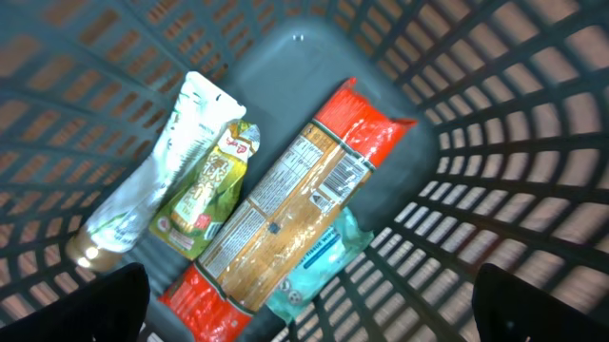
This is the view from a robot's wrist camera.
Estimate depth: the spot at pixel (x=90, y=154).
A) 36.4 inches
B) 10.0 inches
C) 5.2 inches
D) 19.1 inches
=> B)
Need depth of the spot at pixel (x=60, y=149) from the camera.
A) 59.0 inches
B) 16.6 inches
C) 31.3 inches
D) 8.8 inches
=> D)
how far is the spot at pixel (x=252, y=234) from the spot at pixel (x=470, y=142) in real life
A) 4.2 inches
B) 8.5 inches
=> B)
How much distance separates the camera from the spot at pixel (x=470, y=142)?
A) 21.0 inches
B) 10.9 inches
=> B)
What depth would a depth sensor at the camera report for the spot at pixel (x=252, y=234)?
A) 24.9 inches
B) 11.6 inches
=> B)
From the camera, how far is the spot at pixel (x=103, y=182)?
A) 2.8 inches
B) 5.8 inches
C) 1.4 inches
D) 11.8 inches
=> D)
depth of the spot at pixel (x=345, y=299)
A) 5.7 inches
B) 10.8 inches
C) 1.6 inches
D) 3.0 inches
=> B)
